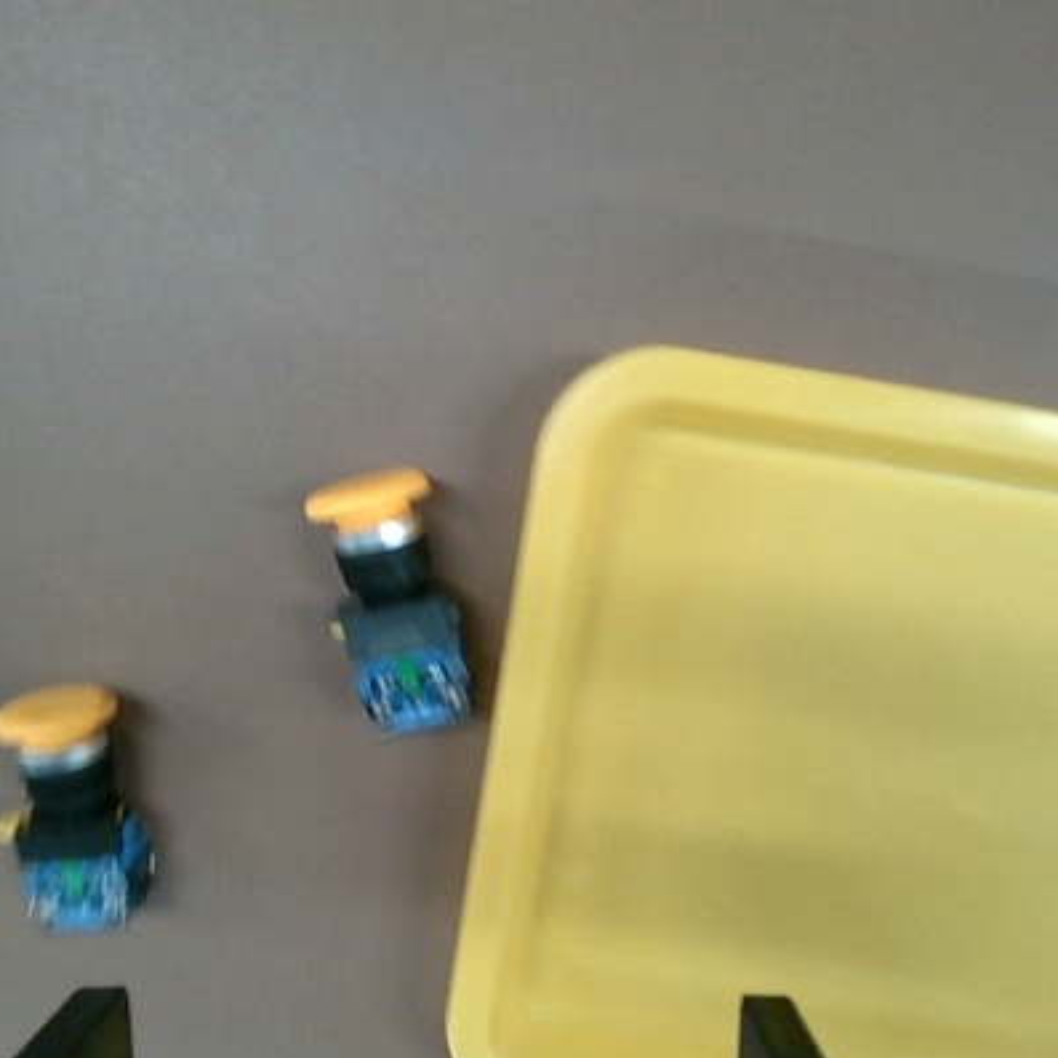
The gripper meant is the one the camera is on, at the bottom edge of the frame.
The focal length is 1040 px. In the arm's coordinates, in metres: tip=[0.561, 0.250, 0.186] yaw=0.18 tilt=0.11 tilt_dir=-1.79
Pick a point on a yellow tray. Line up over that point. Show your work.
Yellow tray: at (931, 718)
Where the gripper would land: (497, 722)
Offset right in the image ~ 0.145 m
Offset up in the image ~ -0.007 m
Image right, in the arm's axes = (cos(yaw), sin(yaw)) = (cos(0.18), sin(0.18)) = (0.984, 0.179)
Image up, in the arm's axes = (-sin(yaw), cos(yaw)) = (-0.179, 0.984)
Move = offset right * image right + offset up * image up = 0.145 * (0.984, 0.179) + (-0.007) * (-0.179, 0.984) = (0.144, 0.019) m
Goal = tip + move = (0.561, 0.250) + (0.144, 0.019) = (0.705, 0.269) m
Length of the move = sqrt(0.144**2 + 0.019**2) = 0.145 m
Lined up before moving (within 0.02 m)? 0.145 >= 0.02, so no
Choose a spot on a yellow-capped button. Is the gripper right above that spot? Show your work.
Yellow-capped button: at (57, 718)
Where the gripper would land: (497, 722)
Offset right in the image ~ -0.140 m
Offset up in the image ~ 0.002 m
Image right, in the arm's axes = (cos(yaw), sin(yaw)) = (cos(0.18), sin(0.18)) = (0.984, 0.179)
Image up, in the arm's axes = (-sin(yaw), cos(yaw)) = (-0.179, 0.984)
Move = offset right * image right + offset up * image up = -0.140 * (0.984, 0.179) + 0.002 * (-0.179, 0.984) = (-0.138, -0.023) m
Goal = tip + move = (0.561, 0.250) + (-0.138, -0.023) = (0.423, 0.227) m
Length of the move = sqrt((-0.138)**2 + (-0.023)**2) = 0.140 m
Lined up (within 0.02 m)? 0.140 >= 0.02, so no
